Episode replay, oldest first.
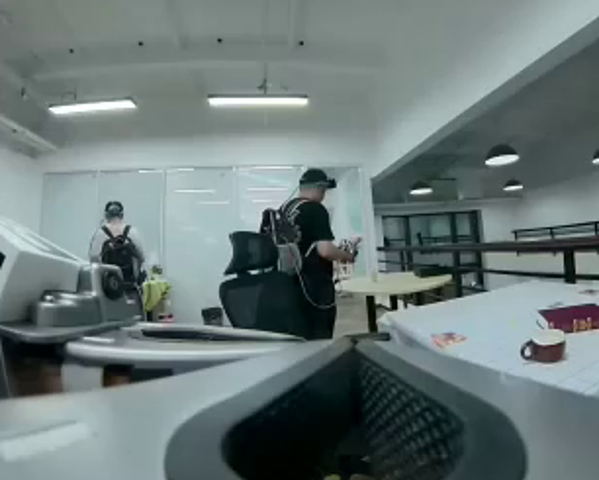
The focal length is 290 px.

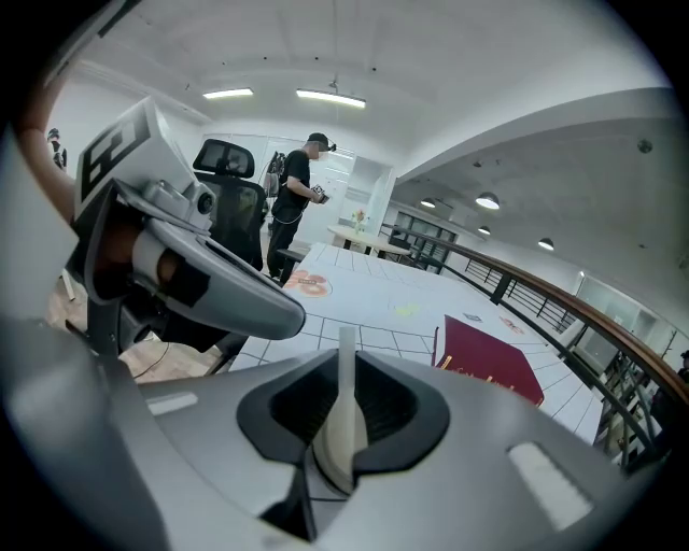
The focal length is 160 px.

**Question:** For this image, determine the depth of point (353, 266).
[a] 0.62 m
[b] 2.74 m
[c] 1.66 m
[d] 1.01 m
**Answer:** [a]

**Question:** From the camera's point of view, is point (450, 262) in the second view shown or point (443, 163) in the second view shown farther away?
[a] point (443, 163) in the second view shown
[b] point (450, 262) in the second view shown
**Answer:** [b]

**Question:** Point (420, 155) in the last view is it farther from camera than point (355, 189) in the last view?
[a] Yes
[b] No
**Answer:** [b]

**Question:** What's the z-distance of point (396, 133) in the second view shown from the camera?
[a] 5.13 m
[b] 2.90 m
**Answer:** [b]

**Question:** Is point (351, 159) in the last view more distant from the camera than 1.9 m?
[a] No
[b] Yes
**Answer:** [b]

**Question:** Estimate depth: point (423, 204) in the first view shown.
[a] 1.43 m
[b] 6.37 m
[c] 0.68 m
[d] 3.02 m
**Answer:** [b]

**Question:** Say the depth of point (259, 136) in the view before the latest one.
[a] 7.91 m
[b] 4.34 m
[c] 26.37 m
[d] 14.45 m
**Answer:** [b]

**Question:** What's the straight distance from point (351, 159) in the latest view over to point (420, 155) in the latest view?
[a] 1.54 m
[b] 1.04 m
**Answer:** [a]

